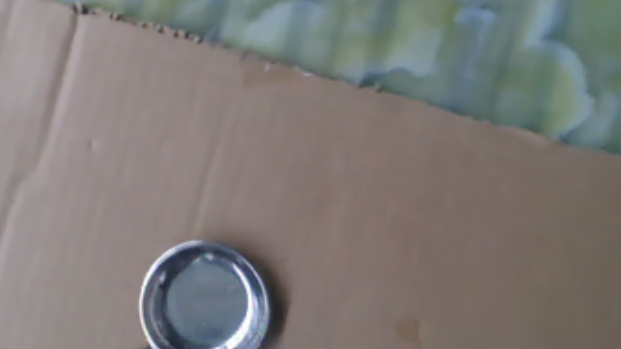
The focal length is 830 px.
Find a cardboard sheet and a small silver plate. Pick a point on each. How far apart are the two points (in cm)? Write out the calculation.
Cardboard sheet: at (570, 315), depth ≈ 39.1 cm
Small silver plate: at (203, 294), depth ≈ 39.3 cm
Difference in the image plane ≈ 17.3 cm
Depth difference = 39.3 − 39.1 = 0.2 cm
Straight-line distance = √(difference in the image plane² + depth difference²) = √(17.3² + 0.2²) = 17.3 cm
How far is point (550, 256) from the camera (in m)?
0.39
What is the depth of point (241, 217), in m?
0.39
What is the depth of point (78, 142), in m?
0.39
